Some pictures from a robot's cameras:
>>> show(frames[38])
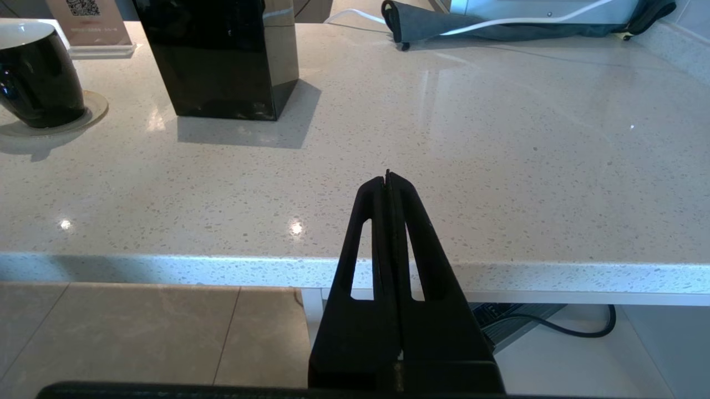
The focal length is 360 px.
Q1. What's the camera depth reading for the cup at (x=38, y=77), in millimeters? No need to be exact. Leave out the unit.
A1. 383

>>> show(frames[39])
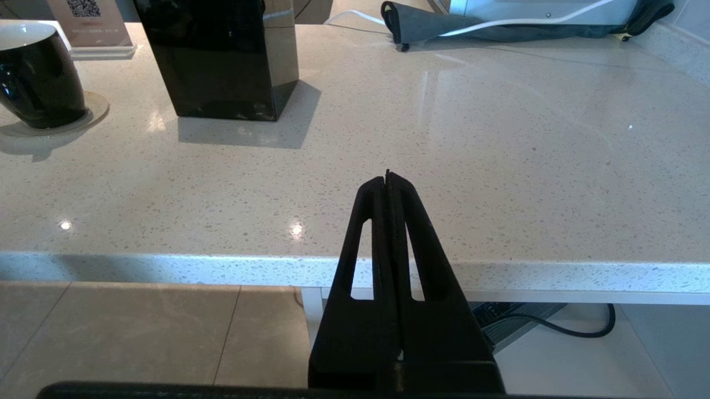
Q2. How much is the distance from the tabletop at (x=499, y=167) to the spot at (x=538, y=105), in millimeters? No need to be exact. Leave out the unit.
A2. 171

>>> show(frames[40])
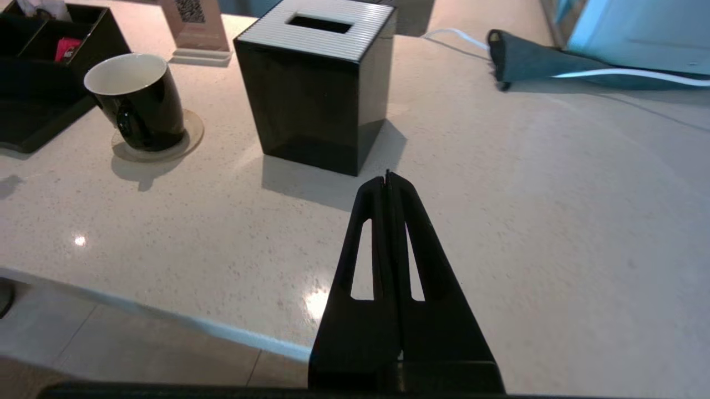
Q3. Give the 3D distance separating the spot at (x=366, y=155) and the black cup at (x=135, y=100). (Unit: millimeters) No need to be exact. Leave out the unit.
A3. 272

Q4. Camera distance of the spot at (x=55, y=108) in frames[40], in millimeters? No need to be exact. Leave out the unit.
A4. 521

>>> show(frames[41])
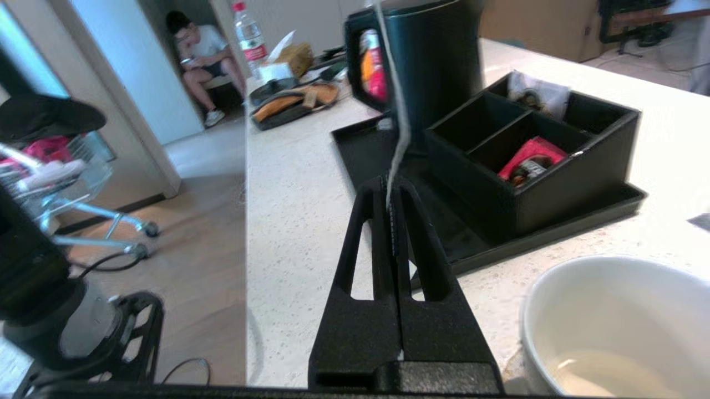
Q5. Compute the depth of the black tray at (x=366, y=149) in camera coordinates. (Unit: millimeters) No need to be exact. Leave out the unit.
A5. 549

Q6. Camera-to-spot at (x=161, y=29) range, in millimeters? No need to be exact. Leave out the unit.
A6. 3117

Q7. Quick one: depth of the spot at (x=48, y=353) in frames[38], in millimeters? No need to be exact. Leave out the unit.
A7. 1092

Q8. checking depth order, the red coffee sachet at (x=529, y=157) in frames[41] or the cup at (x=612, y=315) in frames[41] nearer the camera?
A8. cup

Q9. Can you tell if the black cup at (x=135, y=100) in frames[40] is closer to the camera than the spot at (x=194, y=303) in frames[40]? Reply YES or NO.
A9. NO.

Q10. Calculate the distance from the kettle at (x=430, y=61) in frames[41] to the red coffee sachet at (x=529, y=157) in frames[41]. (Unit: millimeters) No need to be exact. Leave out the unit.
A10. 162

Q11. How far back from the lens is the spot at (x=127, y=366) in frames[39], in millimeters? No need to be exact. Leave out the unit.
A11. 1064

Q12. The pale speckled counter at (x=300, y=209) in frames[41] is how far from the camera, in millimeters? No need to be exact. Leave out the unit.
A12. 470

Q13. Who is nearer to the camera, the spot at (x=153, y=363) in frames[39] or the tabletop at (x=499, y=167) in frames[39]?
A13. tabletop at (x=499, y=167) in frames[39]

